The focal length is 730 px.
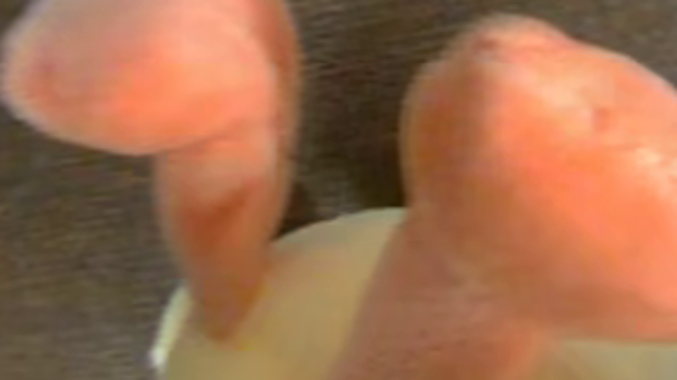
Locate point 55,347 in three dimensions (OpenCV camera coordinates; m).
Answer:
(-0.058, 0.033, 0.160)

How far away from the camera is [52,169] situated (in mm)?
157

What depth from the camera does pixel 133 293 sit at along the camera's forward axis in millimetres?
154

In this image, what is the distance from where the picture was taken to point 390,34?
132 millimetres

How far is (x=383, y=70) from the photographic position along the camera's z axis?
133mm

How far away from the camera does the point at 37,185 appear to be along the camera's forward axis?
15.8cm

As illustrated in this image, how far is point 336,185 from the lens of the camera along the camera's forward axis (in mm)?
138

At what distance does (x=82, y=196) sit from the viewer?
15.5 cm

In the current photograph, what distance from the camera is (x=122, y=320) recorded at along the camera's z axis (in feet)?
0.508

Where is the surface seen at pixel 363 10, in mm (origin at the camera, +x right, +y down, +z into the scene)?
(5, -33, 134)

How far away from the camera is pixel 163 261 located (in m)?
0.151
